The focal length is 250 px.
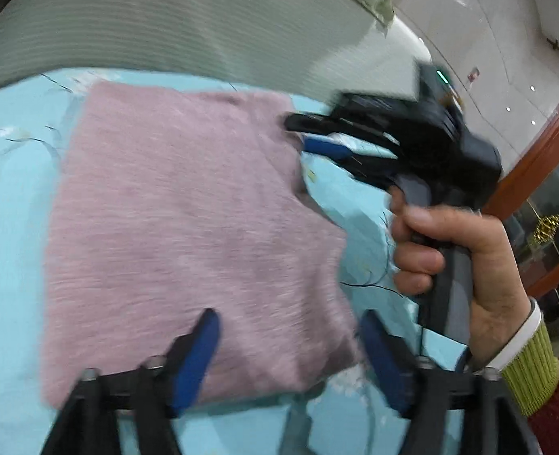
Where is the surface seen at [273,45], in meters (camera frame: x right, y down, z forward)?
(-0.014, -0.307, 0.338)

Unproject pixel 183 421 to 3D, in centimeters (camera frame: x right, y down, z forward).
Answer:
(-5.7, 10.9, 10.3)

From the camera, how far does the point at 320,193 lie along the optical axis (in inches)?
11.46

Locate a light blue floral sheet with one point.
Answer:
(8, 201)

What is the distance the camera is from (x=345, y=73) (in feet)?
1.463

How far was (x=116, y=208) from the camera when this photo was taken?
148mm

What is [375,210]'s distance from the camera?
319 mm

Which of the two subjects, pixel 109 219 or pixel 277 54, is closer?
pixel 109 219

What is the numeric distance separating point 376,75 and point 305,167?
391mm

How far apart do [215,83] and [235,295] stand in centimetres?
33.2

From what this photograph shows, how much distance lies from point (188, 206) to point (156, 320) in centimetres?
8.6

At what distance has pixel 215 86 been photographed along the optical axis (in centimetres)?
33.2

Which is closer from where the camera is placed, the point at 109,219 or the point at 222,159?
the point at 109,219

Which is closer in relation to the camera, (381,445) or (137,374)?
(137,374)

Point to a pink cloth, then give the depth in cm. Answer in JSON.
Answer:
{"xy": [190, 226], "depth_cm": 16.8}

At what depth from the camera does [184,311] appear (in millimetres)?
135

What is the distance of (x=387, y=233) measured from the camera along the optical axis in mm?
299

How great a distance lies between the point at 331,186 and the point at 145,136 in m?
0.223

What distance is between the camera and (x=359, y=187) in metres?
0.338
